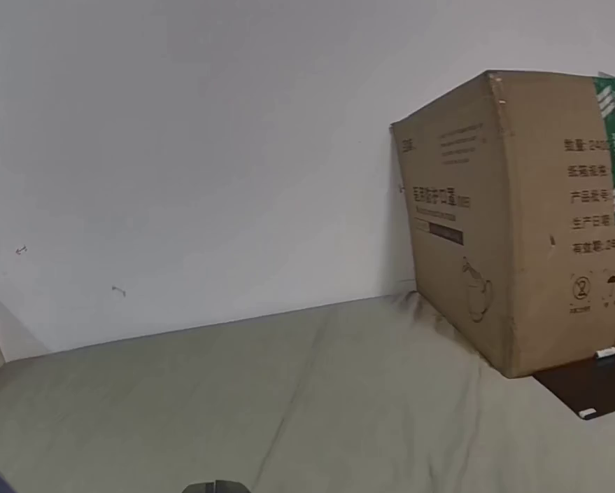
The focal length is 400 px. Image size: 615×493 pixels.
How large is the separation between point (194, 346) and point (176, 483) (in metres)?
0.56

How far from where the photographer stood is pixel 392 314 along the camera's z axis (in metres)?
1.03

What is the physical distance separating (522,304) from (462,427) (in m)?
0.23

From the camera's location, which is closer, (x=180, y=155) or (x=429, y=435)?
(x=429, y=435)

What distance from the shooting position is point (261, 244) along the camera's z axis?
1188mm

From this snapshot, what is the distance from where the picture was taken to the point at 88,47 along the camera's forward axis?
106.3cm

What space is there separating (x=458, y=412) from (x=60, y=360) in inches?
45.12

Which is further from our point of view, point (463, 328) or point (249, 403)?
point (463, 328)

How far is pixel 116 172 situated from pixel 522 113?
1.08m

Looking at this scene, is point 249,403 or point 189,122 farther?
point 189,122

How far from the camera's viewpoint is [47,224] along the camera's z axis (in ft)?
3.70

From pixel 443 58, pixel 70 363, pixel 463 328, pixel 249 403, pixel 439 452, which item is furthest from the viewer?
pixel 443 58

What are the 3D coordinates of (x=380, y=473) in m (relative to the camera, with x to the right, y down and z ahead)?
(0.105, 0.275, 0.443)

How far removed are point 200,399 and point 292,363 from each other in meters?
0.21

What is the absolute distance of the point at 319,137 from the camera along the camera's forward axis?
1.16 meters

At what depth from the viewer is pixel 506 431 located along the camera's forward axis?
19.16 inches

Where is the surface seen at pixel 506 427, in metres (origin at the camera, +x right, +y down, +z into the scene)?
(0.297, 0.236, 0.493)

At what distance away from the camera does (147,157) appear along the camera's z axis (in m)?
1.13

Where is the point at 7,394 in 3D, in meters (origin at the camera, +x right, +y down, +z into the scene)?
(-0.826, 0.391, 0.824)

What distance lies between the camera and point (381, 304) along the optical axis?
3.678ft

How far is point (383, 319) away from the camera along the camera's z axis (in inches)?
39.52

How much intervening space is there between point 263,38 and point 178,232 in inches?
25.57

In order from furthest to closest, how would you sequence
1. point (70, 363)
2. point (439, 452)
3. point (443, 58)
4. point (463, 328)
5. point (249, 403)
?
1. point (443, 58)
2. point (70, 363)
3. point (463, 328)
4. point (249, 403)
5. point (439, 452)
